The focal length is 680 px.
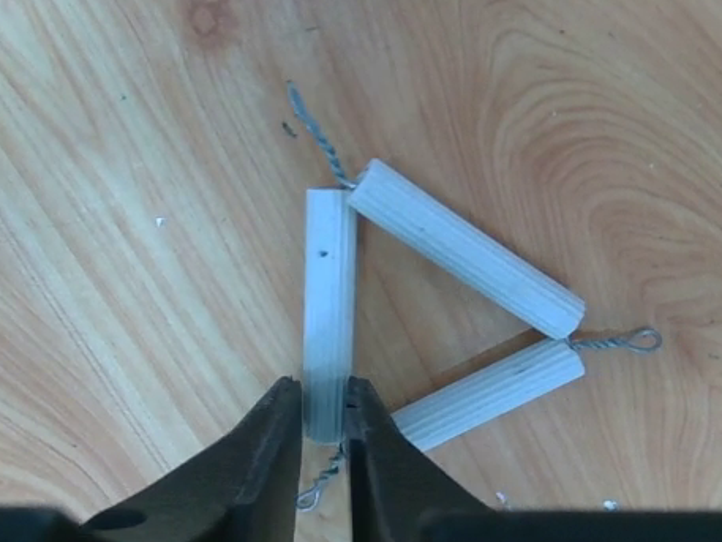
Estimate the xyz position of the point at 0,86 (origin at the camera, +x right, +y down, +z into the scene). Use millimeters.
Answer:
(-76, -39, 143)

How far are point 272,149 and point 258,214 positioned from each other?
0.01 meters

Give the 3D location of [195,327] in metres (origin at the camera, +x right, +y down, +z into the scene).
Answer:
(-0.037, 0.013, 0.151)

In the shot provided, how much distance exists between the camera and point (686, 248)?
0.491ft

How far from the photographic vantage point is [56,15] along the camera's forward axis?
141 millimetres

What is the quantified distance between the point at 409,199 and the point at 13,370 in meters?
0.10

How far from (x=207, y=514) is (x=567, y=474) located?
108 mm

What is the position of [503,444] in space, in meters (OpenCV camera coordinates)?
(0.033, 0.040, 0.156)

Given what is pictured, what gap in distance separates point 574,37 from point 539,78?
0.035 ft

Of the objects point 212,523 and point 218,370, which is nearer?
point 212,523

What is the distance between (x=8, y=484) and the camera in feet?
0.51

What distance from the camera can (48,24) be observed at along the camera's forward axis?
14.1cm

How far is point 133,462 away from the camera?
156 millimetres

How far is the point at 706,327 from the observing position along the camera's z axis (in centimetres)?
15.3

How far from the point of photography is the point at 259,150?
0.14 meters

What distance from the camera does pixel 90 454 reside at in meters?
0.16

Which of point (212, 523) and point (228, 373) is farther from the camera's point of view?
point (228, 373)

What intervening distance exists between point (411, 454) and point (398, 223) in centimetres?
5.8

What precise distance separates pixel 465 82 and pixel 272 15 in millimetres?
42

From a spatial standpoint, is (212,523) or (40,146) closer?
(212,523)

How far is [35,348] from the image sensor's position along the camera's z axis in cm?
15.1
